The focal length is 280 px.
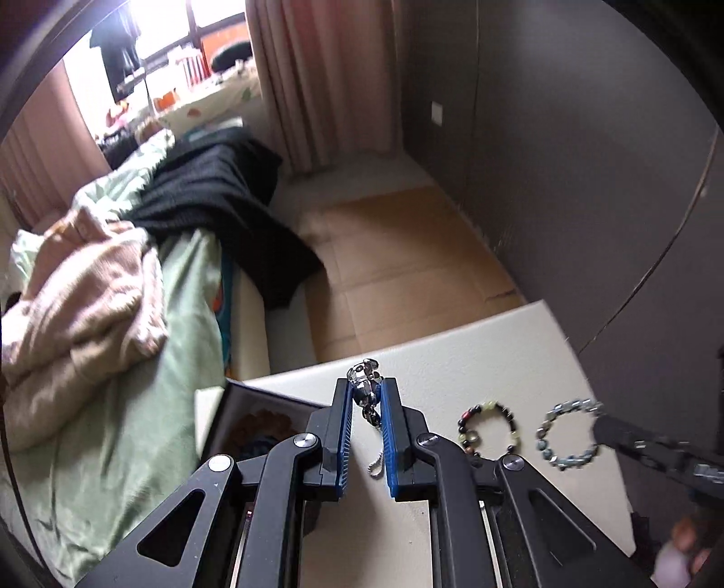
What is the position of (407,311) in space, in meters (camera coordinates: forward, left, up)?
(0.843, -0.132, 0.009)

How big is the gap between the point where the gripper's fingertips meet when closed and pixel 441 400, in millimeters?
156

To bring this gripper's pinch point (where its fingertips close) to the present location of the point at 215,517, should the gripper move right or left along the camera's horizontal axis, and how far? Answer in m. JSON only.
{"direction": "left", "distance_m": 0.036}

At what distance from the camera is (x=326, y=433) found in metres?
0.088

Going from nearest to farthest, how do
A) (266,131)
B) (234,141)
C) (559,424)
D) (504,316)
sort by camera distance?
1. (559,424)
2. (504,316)
3. (234,141)
4. (266,131)

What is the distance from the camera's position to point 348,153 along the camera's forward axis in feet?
4.376

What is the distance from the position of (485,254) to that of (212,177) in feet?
3.015

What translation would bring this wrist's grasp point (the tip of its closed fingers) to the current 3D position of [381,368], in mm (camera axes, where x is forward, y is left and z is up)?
(152, -18, -21)

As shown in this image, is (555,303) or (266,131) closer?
(555,303)

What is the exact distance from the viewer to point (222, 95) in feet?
3.061

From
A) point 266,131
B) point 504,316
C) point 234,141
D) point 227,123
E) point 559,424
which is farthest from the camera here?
point 266,131

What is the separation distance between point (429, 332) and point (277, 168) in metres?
0.846

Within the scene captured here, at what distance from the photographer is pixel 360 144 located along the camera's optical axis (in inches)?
52.31

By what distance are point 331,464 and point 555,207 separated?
771 mm

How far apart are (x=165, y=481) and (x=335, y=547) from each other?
20.9 centimetres

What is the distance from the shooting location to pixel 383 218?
1.100 m

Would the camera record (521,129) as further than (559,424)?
Yes

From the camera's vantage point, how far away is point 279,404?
0.244 meters

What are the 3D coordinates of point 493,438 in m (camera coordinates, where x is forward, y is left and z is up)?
(0.229, -0.125, -0.120)

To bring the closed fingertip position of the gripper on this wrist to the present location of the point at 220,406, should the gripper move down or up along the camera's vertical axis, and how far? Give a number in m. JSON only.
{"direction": "down", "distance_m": 0.048}

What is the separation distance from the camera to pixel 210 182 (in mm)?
548

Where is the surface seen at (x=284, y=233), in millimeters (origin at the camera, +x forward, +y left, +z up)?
(741, 224, 229)

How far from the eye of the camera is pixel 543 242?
25.76 inches

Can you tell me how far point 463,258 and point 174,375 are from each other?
36.29 inches

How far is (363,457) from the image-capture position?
0.237 m

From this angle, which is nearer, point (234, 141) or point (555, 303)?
point (555, 303)

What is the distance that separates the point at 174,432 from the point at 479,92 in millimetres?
1115
